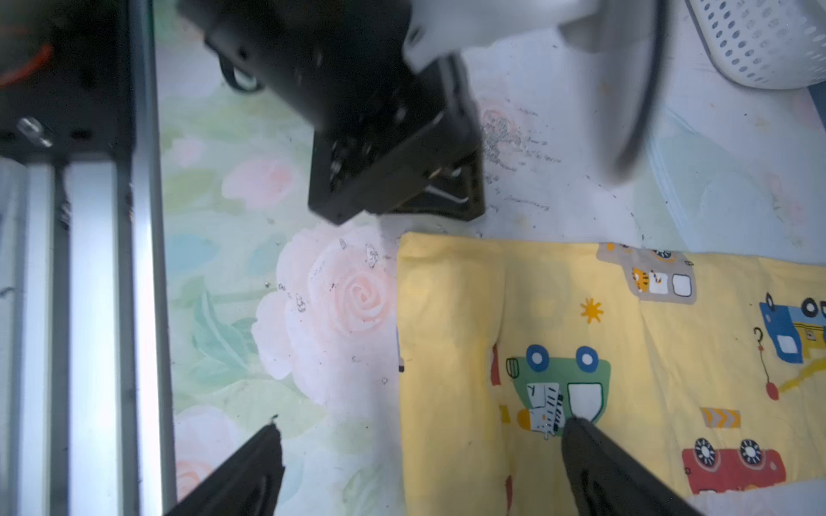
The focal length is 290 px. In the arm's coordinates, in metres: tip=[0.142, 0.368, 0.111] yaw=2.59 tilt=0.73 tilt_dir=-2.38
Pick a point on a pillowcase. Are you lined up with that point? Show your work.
Pillowcase: pixel (648, 335)
Going straight down, the gripper lands at: (381, 385)
Error right in the image ≈ 0.222 m
Error up in the image ≈ 0.034 m
Image right, in the arm's axes = (cos(yaw), sin(yaw)) = (cos(2.59), sin(2.59)) = (-0.852, 0.524)
Image up, in the arm's axes = (-sin(yaw), cos(yaw)) = (-0.524, -0.852)
Move = error right * image right + error up * image up = 0.222 * (-0.852, 0.524) + 0.034 * (-0.524, -0.852) = (-0.207, 0.087) m
Target = tip + move = (0.142, 0.368) + (-0.207, 0.087) = (-0.065, 0.455) m
Distance to move = sqrt((-0.207)^2 + 0.087^2) = 0.225 m
Lined up (within 0.02 m)? 0.225 >= 0.02, so no
